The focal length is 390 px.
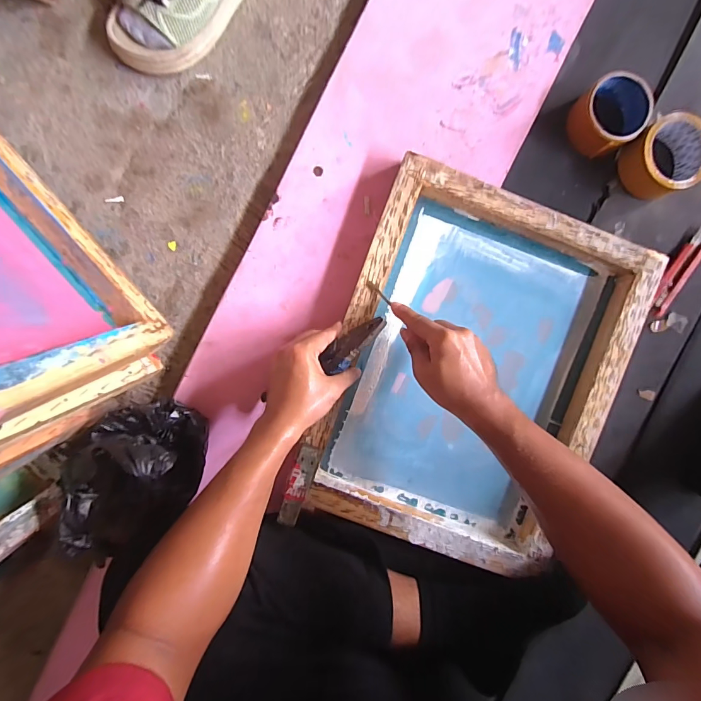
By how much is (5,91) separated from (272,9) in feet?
1.215

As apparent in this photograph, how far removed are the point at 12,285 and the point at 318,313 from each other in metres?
0.342

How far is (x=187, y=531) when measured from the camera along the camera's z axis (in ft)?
1.234

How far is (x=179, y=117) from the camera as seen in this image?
52.7 centimetres

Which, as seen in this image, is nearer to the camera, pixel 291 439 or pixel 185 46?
pixel 291 439

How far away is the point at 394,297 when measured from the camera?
0.535 meters

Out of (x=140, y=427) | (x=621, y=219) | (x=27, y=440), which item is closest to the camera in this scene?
(x=27, y=440)

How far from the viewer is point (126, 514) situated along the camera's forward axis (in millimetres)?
504

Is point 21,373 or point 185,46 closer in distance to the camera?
point 21,373

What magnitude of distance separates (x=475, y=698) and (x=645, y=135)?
0.800m

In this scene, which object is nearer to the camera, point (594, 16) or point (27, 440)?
point (27, 440)

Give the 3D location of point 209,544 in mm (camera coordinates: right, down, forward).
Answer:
(-137, 189, 377)

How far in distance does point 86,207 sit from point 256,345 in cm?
29.5

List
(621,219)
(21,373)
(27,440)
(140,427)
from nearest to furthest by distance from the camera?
1. (21,373)
2. (27,440)
3. (140,427)
4. (621,219)

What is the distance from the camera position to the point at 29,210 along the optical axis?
47.6 centimetres

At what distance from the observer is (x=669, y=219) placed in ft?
1.786

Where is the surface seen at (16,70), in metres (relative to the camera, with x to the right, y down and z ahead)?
(-0.439, -0.368, 0.509)

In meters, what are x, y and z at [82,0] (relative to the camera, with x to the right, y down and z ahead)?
(-0.351, -0.458, 0.508)

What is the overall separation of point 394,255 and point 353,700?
53.0 cm

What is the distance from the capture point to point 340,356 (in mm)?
472

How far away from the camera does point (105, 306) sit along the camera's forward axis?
0.497 m

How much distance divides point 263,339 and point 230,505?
22.2 centimetres

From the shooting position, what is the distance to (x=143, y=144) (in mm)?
527
